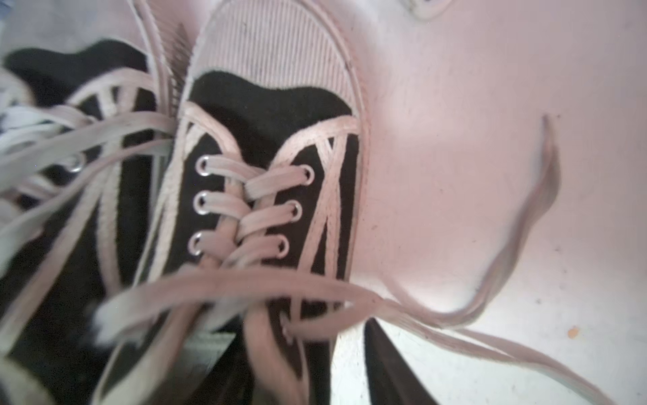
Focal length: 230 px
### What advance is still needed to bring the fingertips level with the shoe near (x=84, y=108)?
About 4.2 centimeters, forward only.

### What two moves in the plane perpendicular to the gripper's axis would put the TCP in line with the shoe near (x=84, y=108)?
Move 10.1 centimeters to the left and 7.8 centimeters up.

